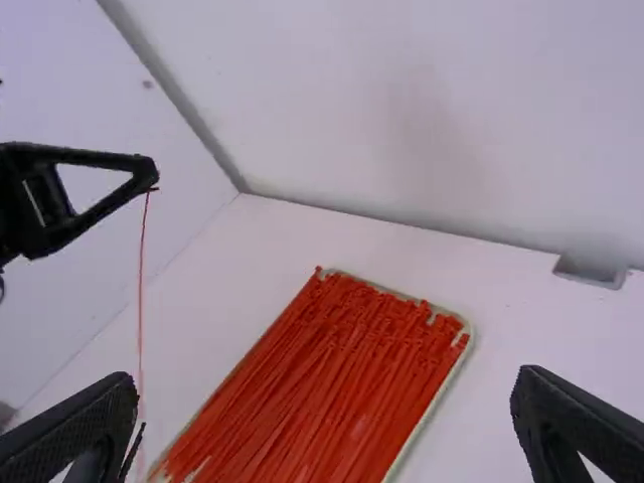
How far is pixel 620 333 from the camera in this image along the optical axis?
36.7cm

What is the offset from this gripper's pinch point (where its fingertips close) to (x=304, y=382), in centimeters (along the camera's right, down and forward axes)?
(-2.3, 13.0, 38.0)

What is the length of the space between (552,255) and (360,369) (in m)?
0.26

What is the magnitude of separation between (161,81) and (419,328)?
721mm

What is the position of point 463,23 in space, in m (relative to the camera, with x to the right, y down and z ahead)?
(0.132, -0.209, 0.368)

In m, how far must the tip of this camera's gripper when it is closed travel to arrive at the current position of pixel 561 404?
0.05

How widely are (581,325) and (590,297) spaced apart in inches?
1.42

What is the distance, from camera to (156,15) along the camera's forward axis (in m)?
0.70

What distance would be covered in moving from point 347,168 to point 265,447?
1.386 feet

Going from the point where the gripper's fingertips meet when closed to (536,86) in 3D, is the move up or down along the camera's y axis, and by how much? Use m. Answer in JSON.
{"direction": "up", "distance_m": 0.183}

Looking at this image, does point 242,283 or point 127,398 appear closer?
point 127,398

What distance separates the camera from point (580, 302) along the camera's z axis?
405 millimetres

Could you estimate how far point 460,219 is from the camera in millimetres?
554

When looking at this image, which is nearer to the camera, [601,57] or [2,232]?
[2,232]

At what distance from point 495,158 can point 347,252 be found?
264 mm

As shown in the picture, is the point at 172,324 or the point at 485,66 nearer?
the point at 485,66

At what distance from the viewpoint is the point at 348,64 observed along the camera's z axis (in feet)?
1.62

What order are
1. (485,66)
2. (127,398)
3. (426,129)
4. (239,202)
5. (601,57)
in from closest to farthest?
(127,398)
(601,57)
(485,66)
(426,129)
(239,202)

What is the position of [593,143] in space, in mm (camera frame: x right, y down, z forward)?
(251, -96, 363)

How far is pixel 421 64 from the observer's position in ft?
1.40

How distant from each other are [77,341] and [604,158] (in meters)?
0.89

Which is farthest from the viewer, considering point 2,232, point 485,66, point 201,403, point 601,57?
point 201,403

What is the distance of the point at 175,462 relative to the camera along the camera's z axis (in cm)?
48.0

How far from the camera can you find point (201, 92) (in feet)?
2.58

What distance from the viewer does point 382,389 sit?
16.56 inches

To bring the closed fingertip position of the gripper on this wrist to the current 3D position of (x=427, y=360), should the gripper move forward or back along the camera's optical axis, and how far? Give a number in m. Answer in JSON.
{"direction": "forward", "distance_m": 0.326}

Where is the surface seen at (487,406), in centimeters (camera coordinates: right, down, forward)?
(15.7, 15.3, 37.4)
